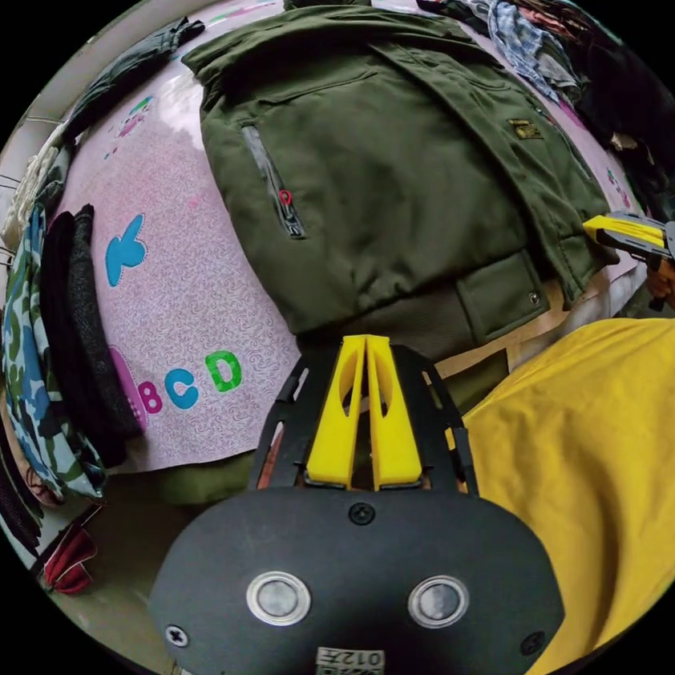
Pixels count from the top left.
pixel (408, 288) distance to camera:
16.8 cm.
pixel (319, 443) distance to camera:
7.0 cm.
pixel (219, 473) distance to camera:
20.6 cm.
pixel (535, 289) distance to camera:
16.3 cm.
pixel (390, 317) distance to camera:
17.4 cm.
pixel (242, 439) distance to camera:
20.0 cm.
